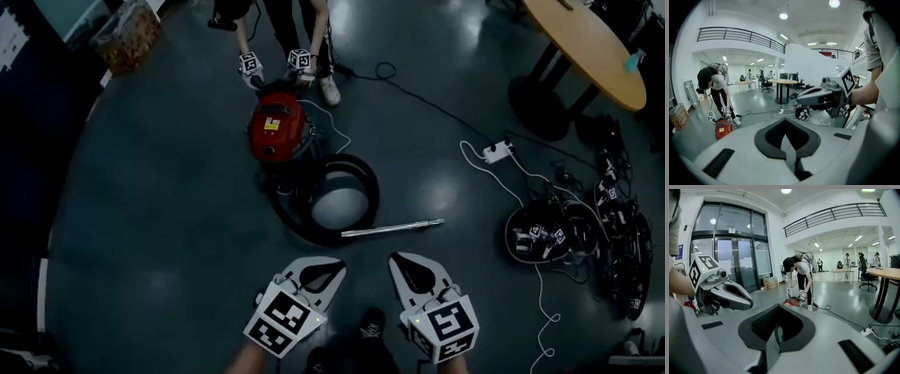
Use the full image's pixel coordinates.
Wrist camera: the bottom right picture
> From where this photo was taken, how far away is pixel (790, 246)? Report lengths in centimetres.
427.4
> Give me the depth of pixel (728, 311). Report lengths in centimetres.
130.5
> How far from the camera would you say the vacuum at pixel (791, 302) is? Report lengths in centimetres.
89.9
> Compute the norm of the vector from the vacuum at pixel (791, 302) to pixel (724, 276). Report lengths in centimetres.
87.0
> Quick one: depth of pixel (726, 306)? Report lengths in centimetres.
10.7
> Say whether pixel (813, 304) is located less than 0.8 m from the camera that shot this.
no
